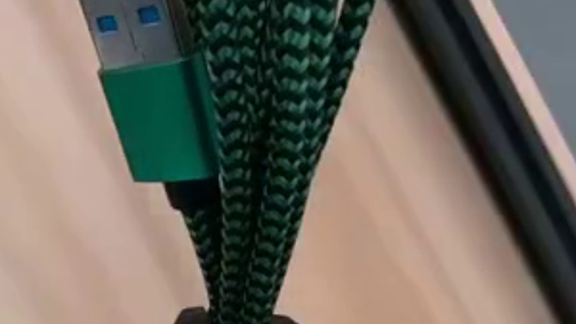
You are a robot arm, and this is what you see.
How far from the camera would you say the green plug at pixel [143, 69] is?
I'd estimate 79 mm.
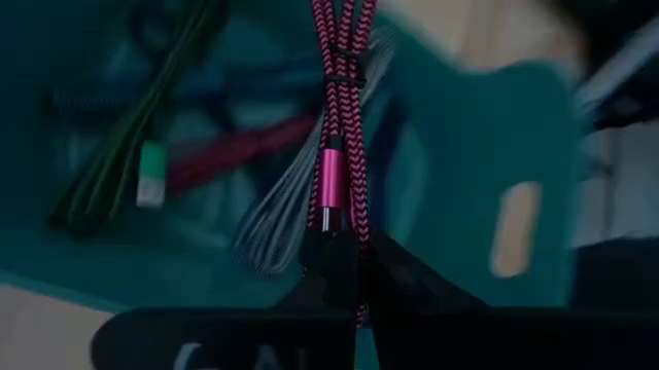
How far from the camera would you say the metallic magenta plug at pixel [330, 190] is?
I'd estimate 100 mm.
